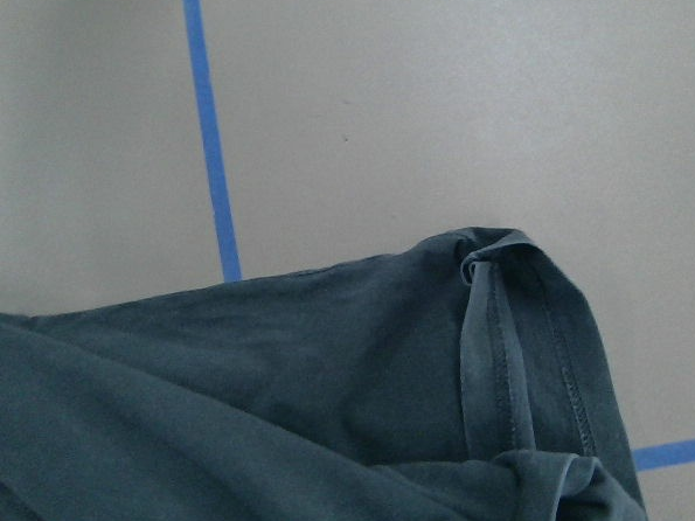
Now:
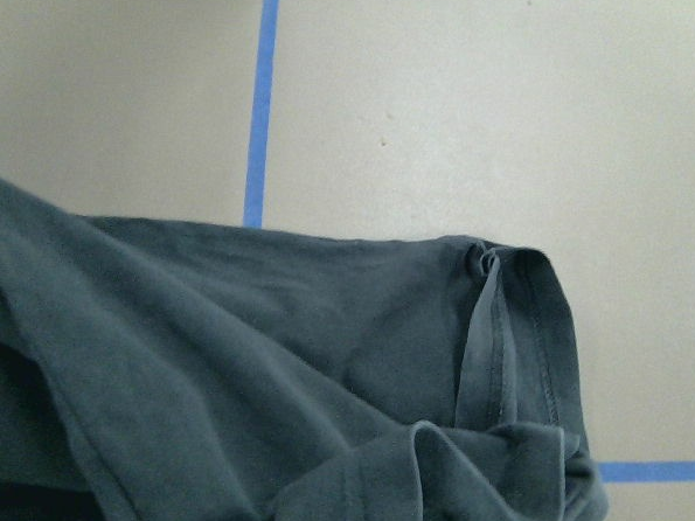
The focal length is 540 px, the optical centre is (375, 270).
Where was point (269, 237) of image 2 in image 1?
[247, 289]
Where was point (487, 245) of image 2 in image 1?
[478, 237]
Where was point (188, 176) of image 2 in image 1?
[160, 241]
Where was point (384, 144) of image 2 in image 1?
[347, 139]
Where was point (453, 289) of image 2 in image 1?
[447, 294]
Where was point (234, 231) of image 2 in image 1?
[212, 293]
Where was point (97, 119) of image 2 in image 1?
[66, 207]
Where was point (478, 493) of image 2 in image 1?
out of view
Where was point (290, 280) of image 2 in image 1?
[275, 331]
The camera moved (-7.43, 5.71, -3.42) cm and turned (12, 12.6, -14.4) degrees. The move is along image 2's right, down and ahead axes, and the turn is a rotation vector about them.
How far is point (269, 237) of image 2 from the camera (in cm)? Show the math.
Match in image 1: (247, 289)
Lens distortion: small
With the camera's turn undone = (247, 289) rotated by (-12, -12.6, 14.4) degrees = (92, 358)
Shift in x = 92 - 269 = -177 px
Pixels from centre = 92 - 375 = -283 px
Depth = (focal length * move right - pixels from centre * move ahead) / shift = (540 * (-7.43) - (-283) * (-3.42)) / (-177) = (-4012.2 - 967.86) / (-177) = -4980.06 / (-177) = 28.1 cm
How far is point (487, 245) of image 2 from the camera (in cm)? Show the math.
Match in image 1: (478, 237)
Lens distortion: small
With the camera's turn undone = (478, 237) rotated by (-12, -12.6, 14.4) degrees = (350, 361)
Shift in x = 350 - 487 = -137 px
Pixels from centre = 350 - 375 = -25 px
Depth = (focal length * move right - pixels from centre * move ahead) / shift = (540 * (-7.43) - (-25) * (-3.42)) / (-137) = (-4012.2 - 85.5) / (-137) = -4097.7 / (-137) = 29.9 cm
